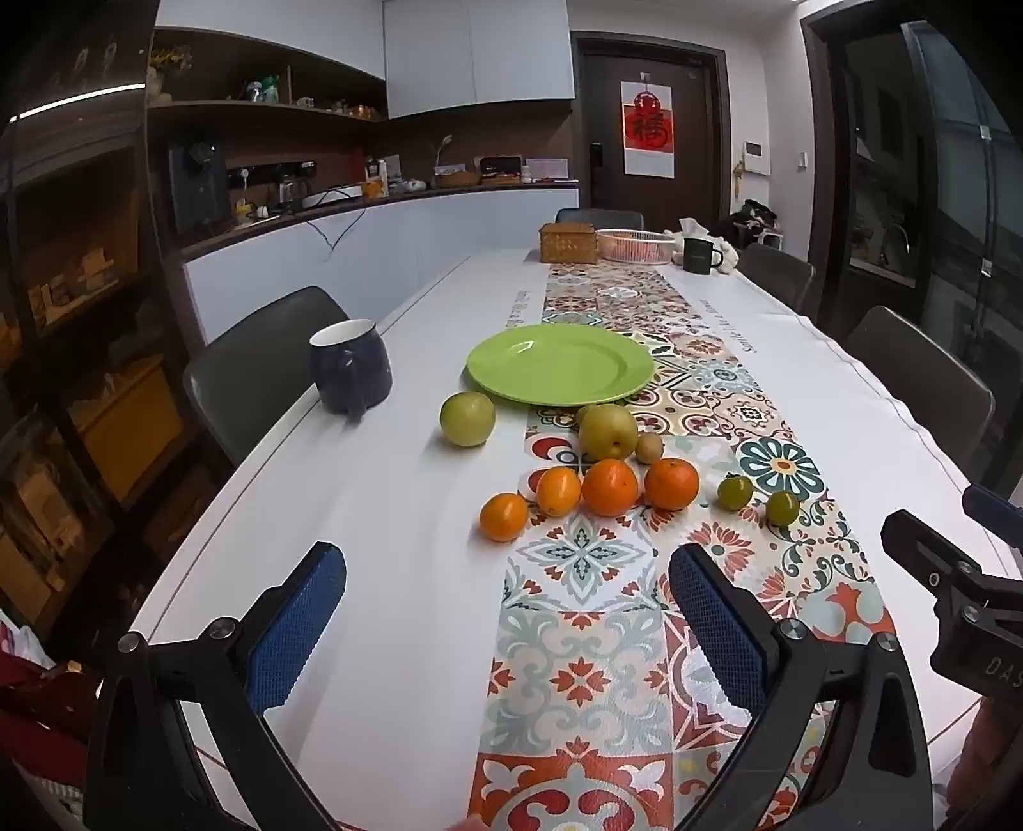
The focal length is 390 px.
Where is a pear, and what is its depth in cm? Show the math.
Location: (608, 432)
Endpoints: (578, 433), (638, 430)
Size in the image = sqrt((638 - 578)**2 + (433 - 430)**2) = 60 px
Actual size ~ 4.9 cm
Depth = focal length * actual size / size in the image = 390 * 4.9 / 60 = 31.9 cm
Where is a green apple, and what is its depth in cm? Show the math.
Location: (467, 419)
Endpoints: (438, 419), (495, 419)
Size in the image = 495 - 438 = 57 px
Actual size ~ 4.9 cm
Depth = focal length * actual size / size in the image = 390 * 4.9 / 57 = 33.5 cm
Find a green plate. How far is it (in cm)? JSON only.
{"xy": [560, 363], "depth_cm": 47.6}
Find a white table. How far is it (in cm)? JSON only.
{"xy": [397, 576], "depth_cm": 24.4}
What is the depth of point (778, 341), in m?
0.549
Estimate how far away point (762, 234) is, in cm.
164.6
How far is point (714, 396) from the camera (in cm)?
40.6
